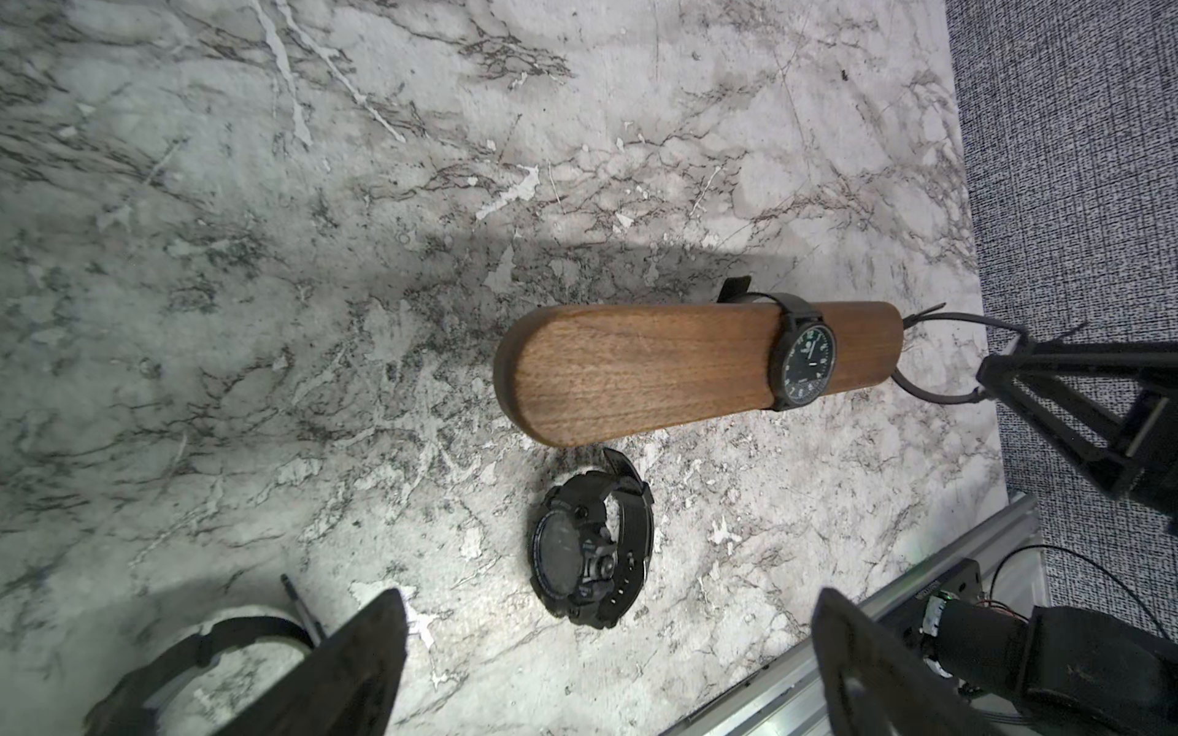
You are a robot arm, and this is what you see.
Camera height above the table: 213 millimeters
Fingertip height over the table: 126 millimeters
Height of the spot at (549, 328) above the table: 86 millimeters
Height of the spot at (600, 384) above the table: 82 millimeters
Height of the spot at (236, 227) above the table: 0 millimeters
